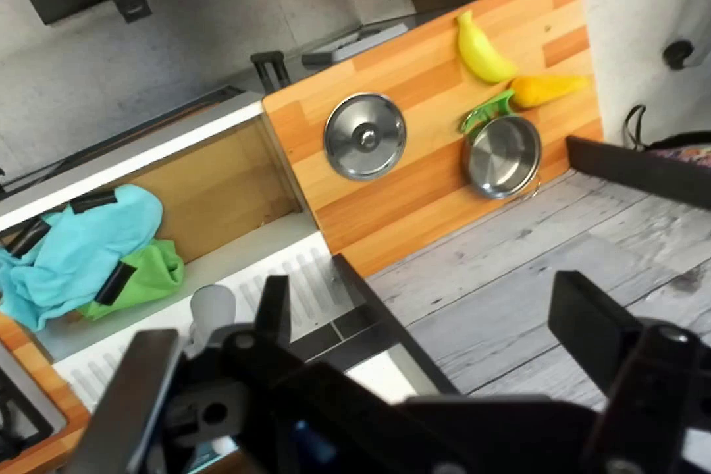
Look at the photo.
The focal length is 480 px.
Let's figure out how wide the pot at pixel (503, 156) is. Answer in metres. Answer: 0.094m
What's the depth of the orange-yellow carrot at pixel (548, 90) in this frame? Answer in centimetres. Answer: 54.3cm
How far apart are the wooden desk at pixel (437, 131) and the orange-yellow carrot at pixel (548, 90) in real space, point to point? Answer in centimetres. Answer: 13.1cm
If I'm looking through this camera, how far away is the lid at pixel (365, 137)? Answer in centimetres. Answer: 52.7cm
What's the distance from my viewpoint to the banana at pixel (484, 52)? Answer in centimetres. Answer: 52.1cm
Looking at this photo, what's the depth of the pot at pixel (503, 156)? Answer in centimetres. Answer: 58.2cm
